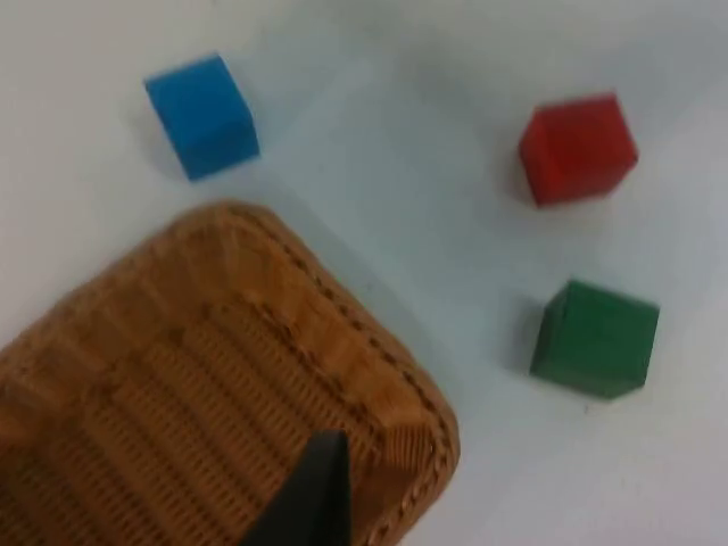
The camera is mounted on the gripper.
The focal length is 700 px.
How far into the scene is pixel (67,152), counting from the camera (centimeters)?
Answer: 44.9 centimeters
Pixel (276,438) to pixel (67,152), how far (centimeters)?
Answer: 23.0 centimeters
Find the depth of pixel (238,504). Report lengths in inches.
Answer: 14.6 inches
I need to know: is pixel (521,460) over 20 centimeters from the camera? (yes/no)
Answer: yes
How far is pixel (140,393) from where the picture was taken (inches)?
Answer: 15.3 inches
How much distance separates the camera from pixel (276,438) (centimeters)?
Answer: 38.3 centimeters
